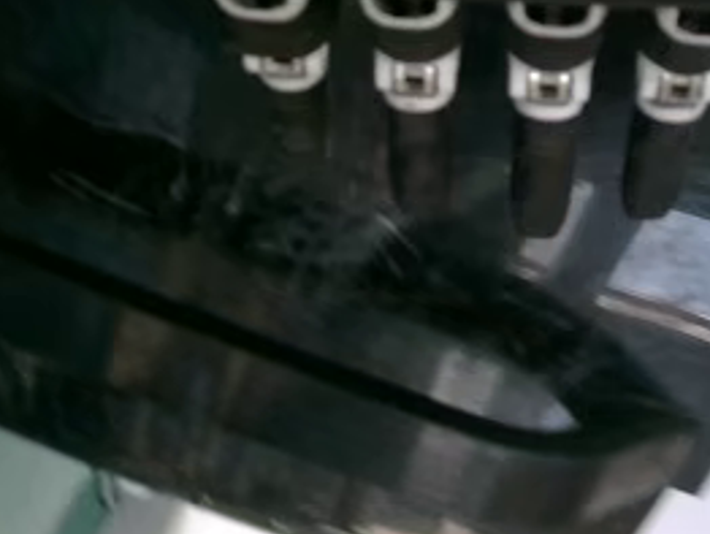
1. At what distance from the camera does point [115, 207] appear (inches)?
9.7 in.
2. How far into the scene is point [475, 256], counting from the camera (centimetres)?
23.3 cm.
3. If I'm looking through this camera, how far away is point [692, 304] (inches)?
9.0 in.
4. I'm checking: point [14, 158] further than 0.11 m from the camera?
Yes.
